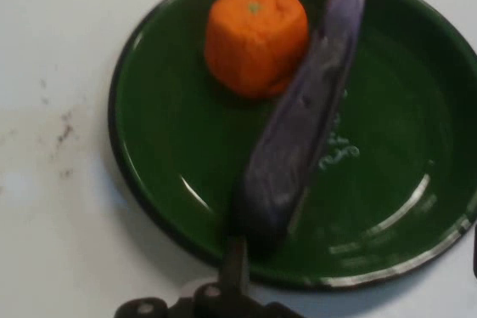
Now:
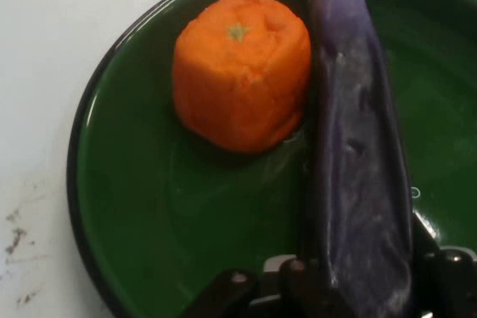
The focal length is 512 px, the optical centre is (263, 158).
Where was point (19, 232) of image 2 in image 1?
[68, 128]
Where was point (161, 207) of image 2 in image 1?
[175, 129]
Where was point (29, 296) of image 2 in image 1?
[70, 172]
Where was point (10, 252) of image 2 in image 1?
[60, 141]
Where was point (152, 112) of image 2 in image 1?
[181, 59]
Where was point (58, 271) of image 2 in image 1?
[93, 159]
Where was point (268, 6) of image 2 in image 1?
out of view
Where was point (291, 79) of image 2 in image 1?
[288, 49]
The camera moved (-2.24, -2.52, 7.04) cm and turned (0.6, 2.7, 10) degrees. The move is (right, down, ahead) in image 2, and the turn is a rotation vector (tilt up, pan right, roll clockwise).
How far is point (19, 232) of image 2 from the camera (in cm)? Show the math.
Same point in image 1: (68, 128)
Lens distortion: small
Corrected for the turn = (68, 128) rotated by (-0.6, -2.7, -10) degrees = (38, 170)
Disparity in y = 170 − 232 = -62 px
Pixels from centre = 170 − 158 = 12 px
Depth = (focal length × move down − pixels from centre × move ahead) / disparity = (512 × (-2.52) − 12 × 7.04) / (-62) = (-1290.24 − 84.48) / (-62) = -1374.72 / (-62) = 22.2 cm
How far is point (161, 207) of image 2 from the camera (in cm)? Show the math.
Same point in image 1: (175, 129)
Lens distortion: small
Corrected for the turn = (175, 129) rotated by (-0.6, -2.7, -10) degrees = (147, 152)
Disparity in y = 152 − 207 = -55 px
Pixels from centre = 152 − 158 = -6 px
Depth = (focal length × move down − pixels from centre × move ahead) / disparity = (512 × (-2.52) − (-6) × 7.04) / (-55) = (-1290.24 − (-42.24)) / (-55) = -1248 / (-55) = 22.7 cm
